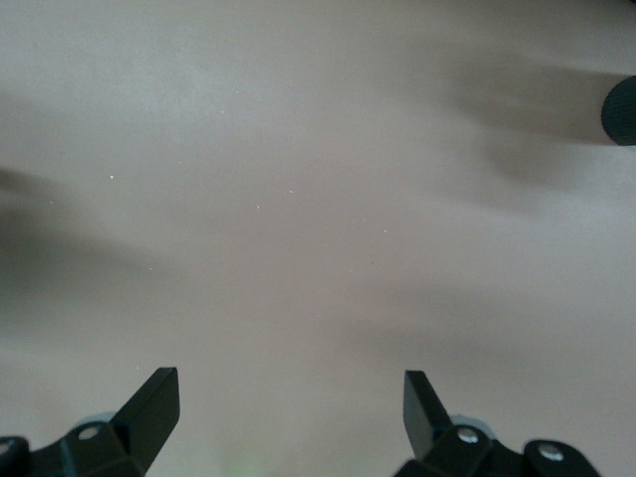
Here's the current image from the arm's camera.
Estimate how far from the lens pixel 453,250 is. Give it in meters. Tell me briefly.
The depth of pixel 453,250 is 0.579m.
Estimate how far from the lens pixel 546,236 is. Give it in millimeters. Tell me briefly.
Pixel 546,236 has a depth from the camera of 572mm.
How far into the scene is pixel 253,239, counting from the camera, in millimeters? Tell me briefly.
The distance between the lens and pixel 253,239 is 579mm.
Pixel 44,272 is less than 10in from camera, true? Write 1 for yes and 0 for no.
0
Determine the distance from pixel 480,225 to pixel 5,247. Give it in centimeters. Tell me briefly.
Measured in 3D, the distance from pixel 480,225 to pixel 5,247 is 72.5cm.
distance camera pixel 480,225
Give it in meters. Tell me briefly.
The distance from the camera to pixel 480,225 is 0.571m.
